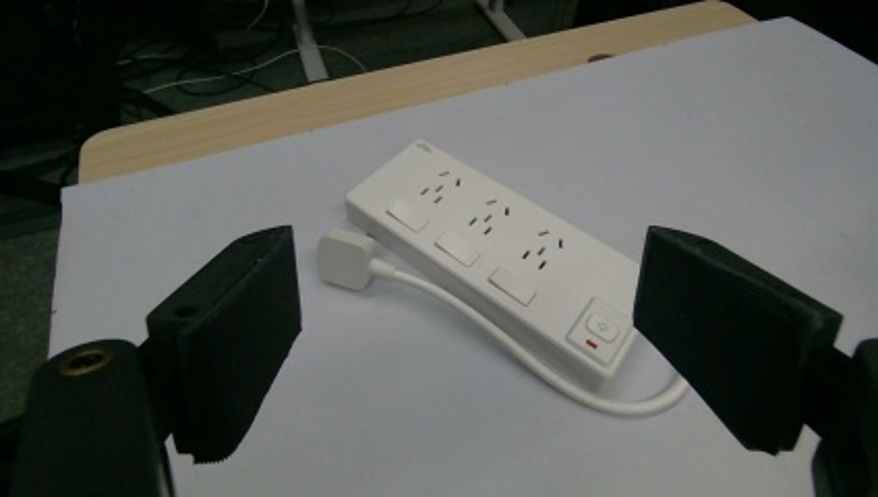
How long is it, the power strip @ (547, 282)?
It's 0.21 meters long.
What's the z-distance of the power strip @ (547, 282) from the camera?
The power strip @ (547, 282) sits about 0.29 meters away.
